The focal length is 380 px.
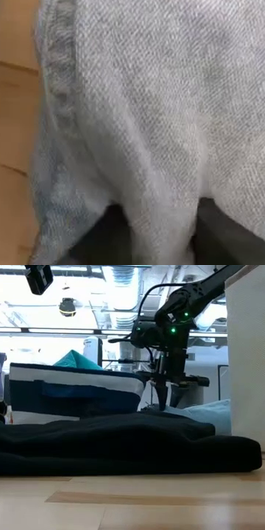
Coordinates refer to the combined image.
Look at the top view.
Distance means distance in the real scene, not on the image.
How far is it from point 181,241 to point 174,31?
0.174 feet

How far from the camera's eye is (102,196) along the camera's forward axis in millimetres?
102

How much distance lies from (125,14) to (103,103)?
0.02m

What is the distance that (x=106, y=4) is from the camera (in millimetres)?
95

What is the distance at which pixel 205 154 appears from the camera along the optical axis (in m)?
0.10

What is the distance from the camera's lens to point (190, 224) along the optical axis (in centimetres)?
9.5

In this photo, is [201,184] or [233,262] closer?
[233,262]

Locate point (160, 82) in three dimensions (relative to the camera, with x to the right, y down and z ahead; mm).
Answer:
(7, -13, 97)

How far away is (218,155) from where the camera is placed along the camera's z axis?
4.21 inches

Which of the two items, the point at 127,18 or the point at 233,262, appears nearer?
the point at 233,262

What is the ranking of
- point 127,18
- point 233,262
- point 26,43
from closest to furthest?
1. point 233,262
2. point 127,18
3. point 26,43

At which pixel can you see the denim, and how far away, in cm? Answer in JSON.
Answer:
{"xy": [156, 209], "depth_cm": 9.0}

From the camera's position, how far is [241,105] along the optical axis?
10.7 cm

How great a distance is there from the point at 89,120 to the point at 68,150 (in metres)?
0.01

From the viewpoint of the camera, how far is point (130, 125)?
9.2 centimetres

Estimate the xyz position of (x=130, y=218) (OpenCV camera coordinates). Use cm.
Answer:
(-0.1, 2.1, 9.2)

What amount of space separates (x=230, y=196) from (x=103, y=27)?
0.190 feet

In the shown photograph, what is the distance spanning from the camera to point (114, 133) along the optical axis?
0.09 metres
